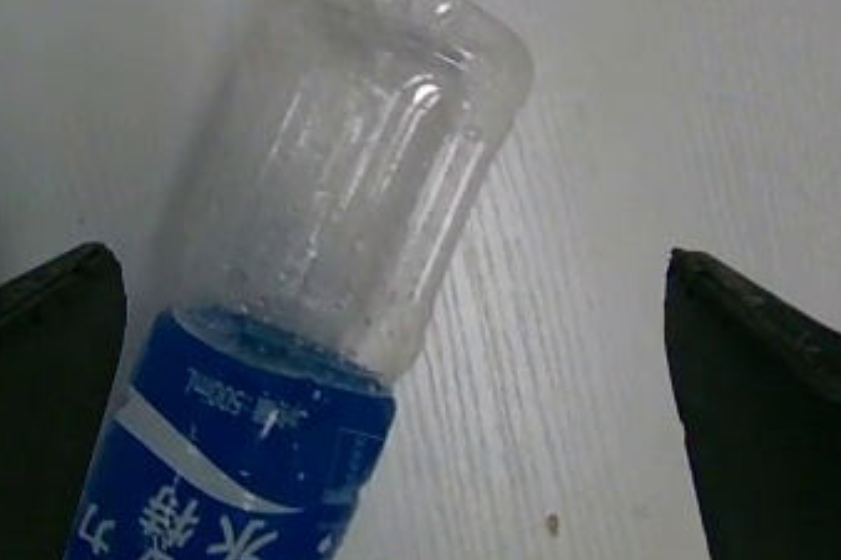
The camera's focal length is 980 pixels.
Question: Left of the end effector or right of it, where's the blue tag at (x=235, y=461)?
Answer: Left.

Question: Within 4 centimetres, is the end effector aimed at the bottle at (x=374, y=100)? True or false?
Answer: False.

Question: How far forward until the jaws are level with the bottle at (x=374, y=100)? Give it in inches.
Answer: 4.4 inches.

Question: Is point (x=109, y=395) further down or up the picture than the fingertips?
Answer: Down.

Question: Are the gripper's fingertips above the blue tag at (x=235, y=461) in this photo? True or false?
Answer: True.

